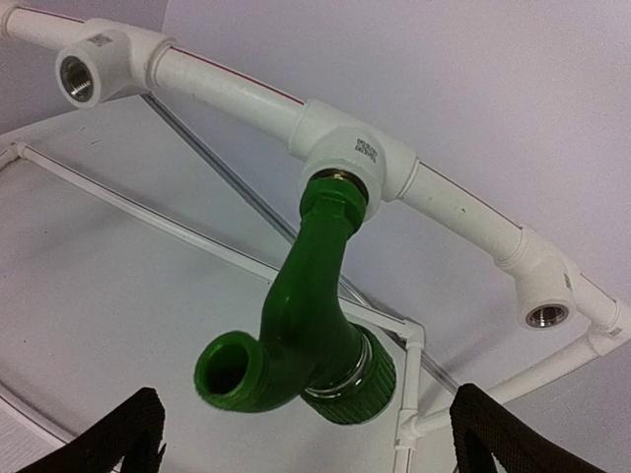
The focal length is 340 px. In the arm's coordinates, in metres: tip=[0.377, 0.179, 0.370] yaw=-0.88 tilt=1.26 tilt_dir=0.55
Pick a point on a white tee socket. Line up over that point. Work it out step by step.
White tee socket: pixel (350, 148)
Where the gripper would land: (196, 470)
Error right in the image ≈ 0.005 m
Error up in the image ≈ 0.099 m
Image right, in the arm's axes = (cos(yaw), sin(yaw)) = (cos(-0.88), sin(-0.88)) = (0.637, -0.771)
Image up, in the arm's axes = (-sin(yaw), cos(yaw)) = (0.771, 0.637)
Move = error right * image right + error up * image up = 0.005 * (0.637, -0.771) + 0.099 * (0.771, 0.637) = (0.080, 0.059) m
Goal = tip + move = (0.377, 0.179) + (0.080, 0.059) = (0.457, 0.238) m
Distance to move = sqrt(0.080^2 + 0.059^2) = 0.099 m
Lined up before moving (within 0.02 m)? 0.099 >= 0.02, so no
